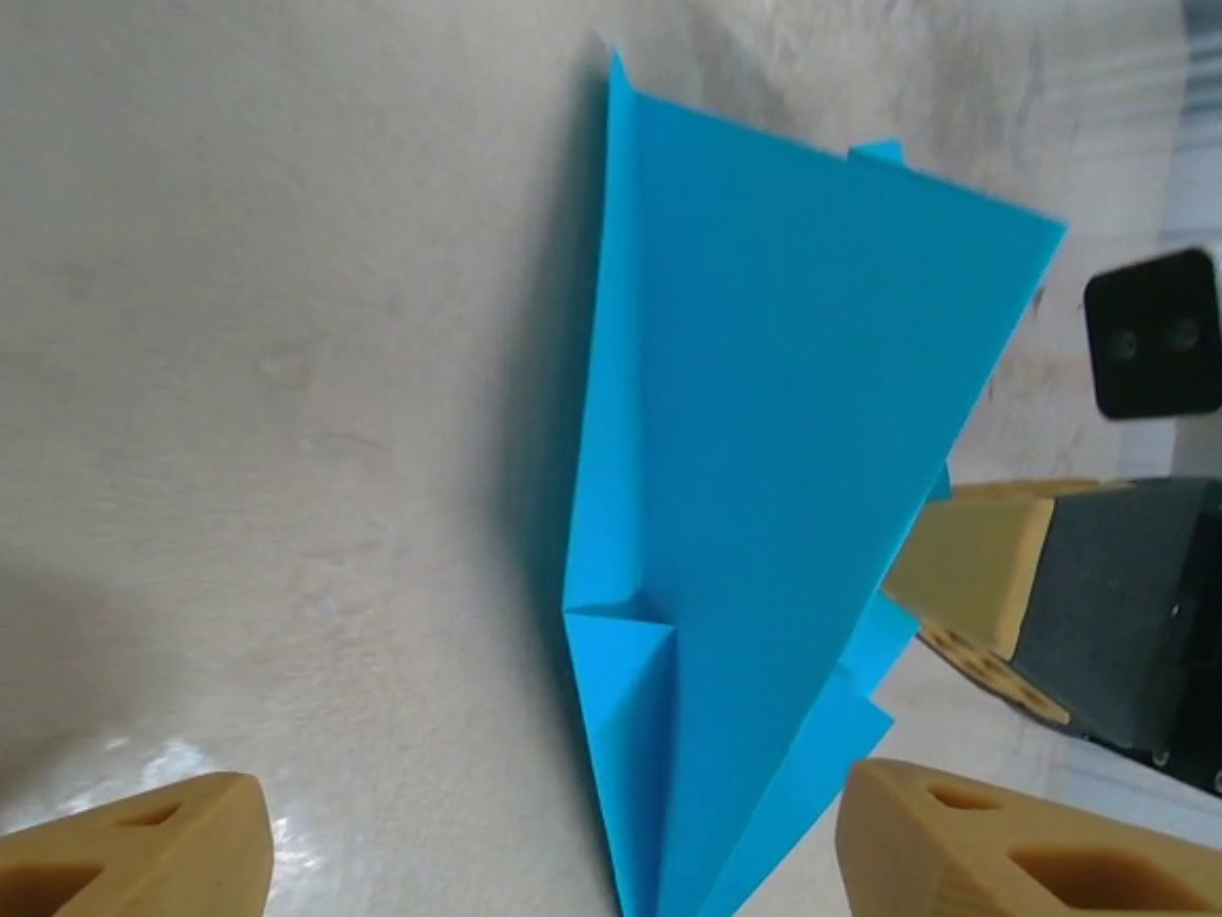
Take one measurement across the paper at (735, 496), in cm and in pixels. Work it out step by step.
Actual span ~ 15.3 cm
Endpoints: (618, 894), (836, 157)
Span in pixels = sqrt((836 - 618)**2 + (894 - 157)**2) = 769 px
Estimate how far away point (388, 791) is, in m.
0.14
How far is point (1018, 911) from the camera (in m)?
0.06
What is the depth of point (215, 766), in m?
0.11
